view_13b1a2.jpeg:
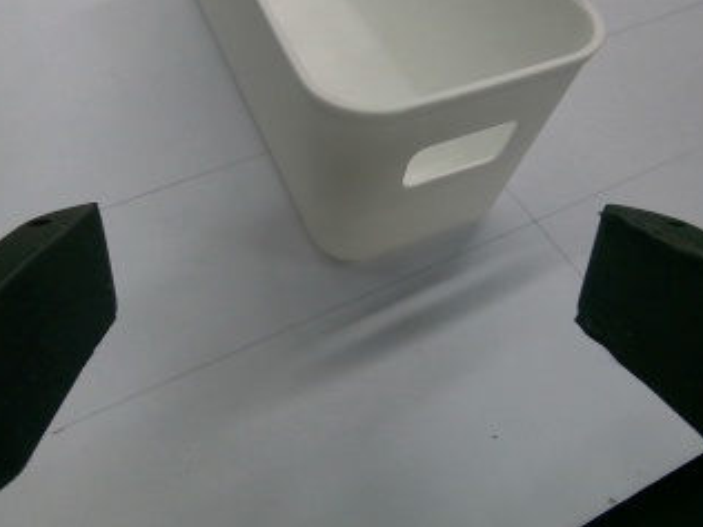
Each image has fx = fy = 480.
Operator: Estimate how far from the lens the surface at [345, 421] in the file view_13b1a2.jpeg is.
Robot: Around 18.1cm
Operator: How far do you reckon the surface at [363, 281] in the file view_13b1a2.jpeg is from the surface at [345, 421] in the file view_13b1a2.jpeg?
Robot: Around 6.0cm
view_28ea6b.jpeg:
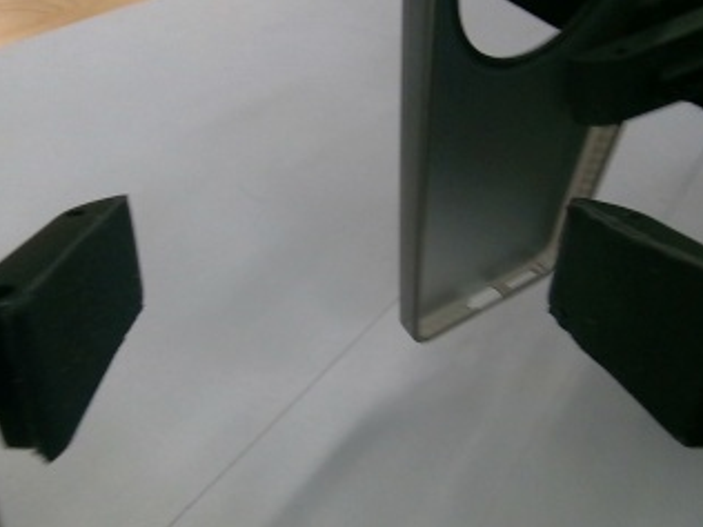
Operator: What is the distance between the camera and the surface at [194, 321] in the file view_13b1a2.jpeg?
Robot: Around 19.7cm
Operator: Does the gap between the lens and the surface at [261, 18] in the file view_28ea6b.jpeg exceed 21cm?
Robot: Yes
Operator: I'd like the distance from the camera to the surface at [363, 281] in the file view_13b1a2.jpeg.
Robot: Around 21.1cm
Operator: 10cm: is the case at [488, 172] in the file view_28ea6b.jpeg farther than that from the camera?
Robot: Yes
